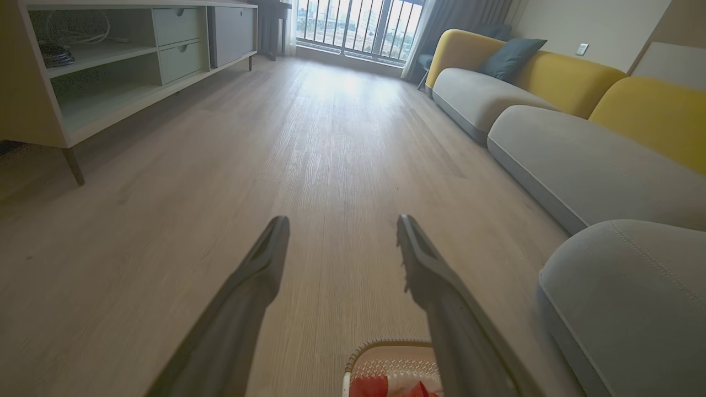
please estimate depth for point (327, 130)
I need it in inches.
approximately 61.6 inches
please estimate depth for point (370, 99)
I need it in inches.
approximately 90.8 inches
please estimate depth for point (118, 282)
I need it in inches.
approximately 23.7 inches
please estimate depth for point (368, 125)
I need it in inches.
approximately 69.3 inches
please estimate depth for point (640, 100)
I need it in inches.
approximately 51.8 inches
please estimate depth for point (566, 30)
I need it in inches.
approximately 86.4 inches
